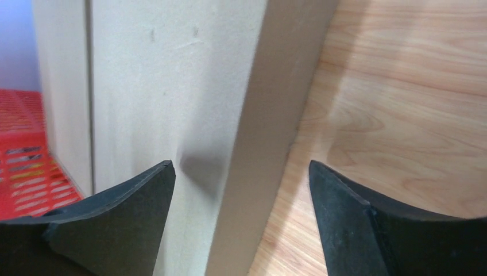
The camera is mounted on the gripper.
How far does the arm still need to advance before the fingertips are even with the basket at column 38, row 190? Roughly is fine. 4 inches.
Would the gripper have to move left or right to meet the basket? Left.
